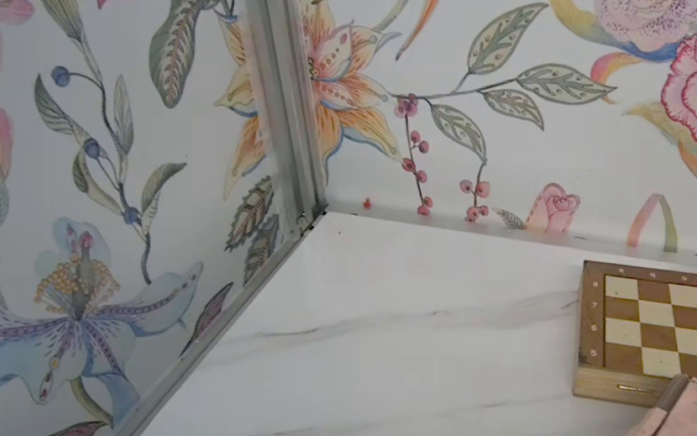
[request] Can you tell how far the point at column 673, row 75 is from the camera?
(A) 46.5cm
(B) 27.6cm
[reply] (A) 46.5cm
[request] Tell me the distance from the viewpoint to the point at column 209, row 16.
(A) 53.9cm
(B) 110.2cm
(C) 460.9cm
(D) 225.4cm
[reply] (A) 53.9cm
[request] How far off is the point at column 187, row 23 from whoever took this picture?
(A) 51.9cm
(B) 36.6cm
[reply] (A) 51.9cm
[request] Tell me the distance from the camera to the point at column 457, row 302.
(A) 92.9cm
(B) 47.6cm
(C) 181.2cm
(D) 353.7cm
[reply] (B) 47.6cm
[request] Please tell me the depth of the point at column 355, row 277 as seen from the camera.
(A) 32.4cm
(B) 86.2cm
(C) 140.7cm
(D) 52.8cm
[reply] (D) 52.8cm
